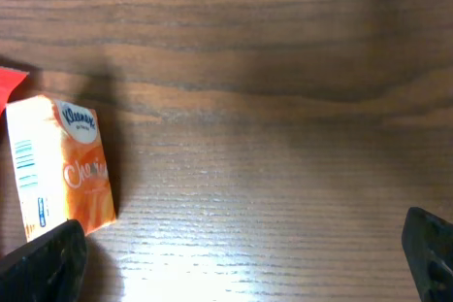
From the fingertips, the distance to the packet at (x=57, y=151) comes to 109mm.
